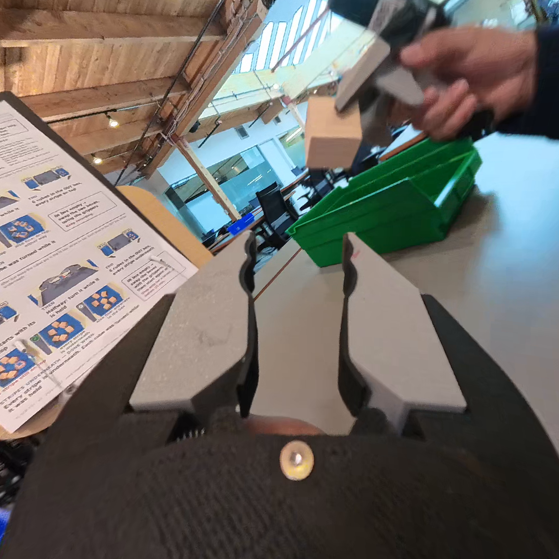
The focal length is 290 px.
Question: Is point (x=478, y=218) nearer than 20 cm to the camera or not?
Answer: No

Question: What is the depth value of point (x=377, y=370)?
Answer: Looks like 6.9 cm.

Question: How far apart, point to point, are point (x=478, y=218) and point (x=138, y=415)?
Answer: Roughly 43.3 cm.

